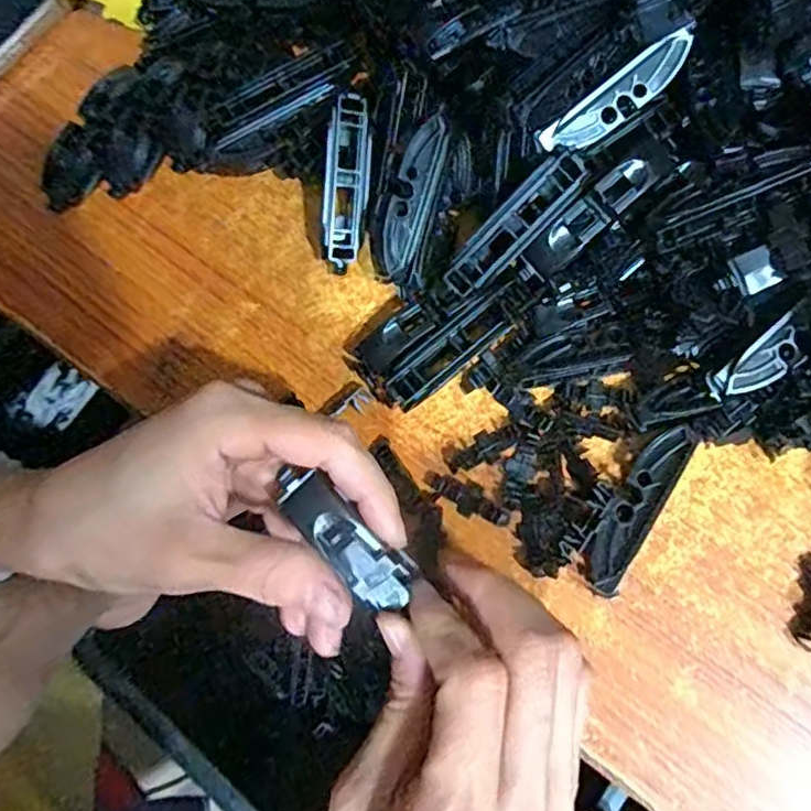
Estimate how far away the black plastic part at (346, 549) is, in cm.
21.6
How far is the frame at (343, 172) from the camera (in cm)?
30.0
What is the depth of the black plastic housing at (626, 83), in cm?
28.1
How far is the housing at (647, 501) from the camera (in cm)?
27.2
